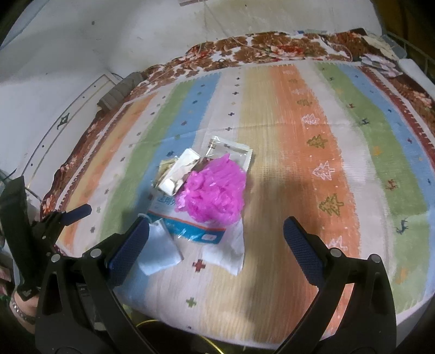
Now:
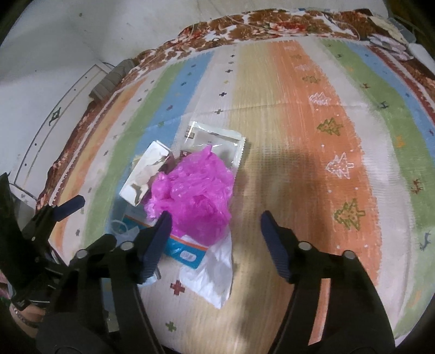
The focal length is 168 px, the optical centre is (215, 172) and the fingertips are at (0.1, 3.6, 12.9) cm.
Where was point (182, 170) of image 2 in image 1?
[210, 170]
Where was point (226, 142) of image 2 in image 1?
[236, 153]
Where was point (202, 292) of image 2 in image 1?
[221, 264]
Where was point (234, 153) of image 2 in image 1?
[243, 161]
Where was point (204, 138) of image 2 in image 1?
[223, 148]
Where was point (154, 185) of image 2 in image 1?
[189, 179]
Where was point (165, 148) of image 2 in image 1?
[196, 154]
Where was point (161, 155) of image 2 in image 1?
[193, 159]
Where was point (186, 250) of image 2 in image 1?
[207, 233]
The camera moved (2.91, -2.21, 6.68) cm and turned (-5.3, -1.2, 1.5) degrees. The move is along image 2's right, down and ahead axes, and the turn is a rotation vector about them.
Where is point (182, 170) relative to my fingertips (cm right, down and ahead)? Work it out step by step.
In image 1: (210, 170)
Lens distortion: small
Without the rotation = (210, 170) rotated by (5.3, 1.2, -1.5) degrees = (213, 154)
Disparity in x = 213 - 182 = 31 px
Pixels from centre = 213 - 215 = -2 px
Depth = (focal length * move right - pixels from centre * move ahead) / disparity = (168 * 2.91 - (-2) * 6.68) / 31 = (488.88 - (-13.36)) / 31 = 502.24 / 31 = 16.2 cm
Right of the camera = (x - centre x) * depth / focal length = (182 - 215) * 16.2 / 168 = -3.2 cm
Down from the camera = (y - centre y) * depth / focal length = (170 - 172) * 16.2 / 168 = -0.2 cm
Offset = (right, down, depth) - fingertips = (-3.2, -0.2, 16.2) - (0.1, 3.6, 12.9) = (-3.3, -3.8, 3.3) cm
Would closing now pinch that exact spot? no
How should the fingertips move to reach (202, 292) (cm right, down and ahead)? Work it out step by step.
In image 1: (221, 264)
Lens distortion: too large to triangulate
Estimated depth ~ 13.5 cm
Right of the camera ~ -1.3 cm
Down from the camera ~ 11.9 cm
Offset = (right, down, depth) - fingertips = (-1.3, 11.9, 13.5) - (0.1, 3.6, 12.9) = (-1.4, 8.3, 0.6) cm
Would closing now pinch that exact spot? no
